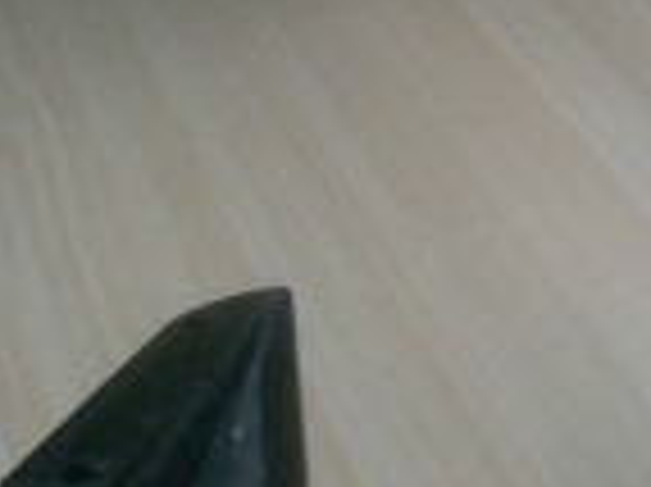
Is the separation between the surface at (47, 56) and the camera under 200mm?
no
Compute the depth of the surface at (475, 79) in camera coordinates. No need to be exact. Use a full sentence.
Measured from the camera, the surface at (475, 79) is 252mm away.
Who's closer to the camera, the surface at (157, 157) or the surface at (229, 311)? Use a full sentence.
Between the surface at (229, 311) and the surface at (157, 157), the nearer to the camera turns out to be the surface at (229, 311).
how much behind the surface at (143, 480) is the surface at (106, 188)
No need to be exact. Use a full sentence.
The distance from the camera to the surface at (106, 188) exceeds that to the surface at (143, 480) by 197mm.
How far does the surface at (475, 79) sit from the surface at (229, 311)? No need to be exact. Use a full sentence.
From the surface at (229, 311) to the surface at (475, 79) it is 169mm.
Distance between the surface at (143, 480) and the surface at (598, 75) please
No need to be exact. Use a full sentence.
As the crow flies, the surface at (143, 480) to the surface at (598, 75) is 197mm.
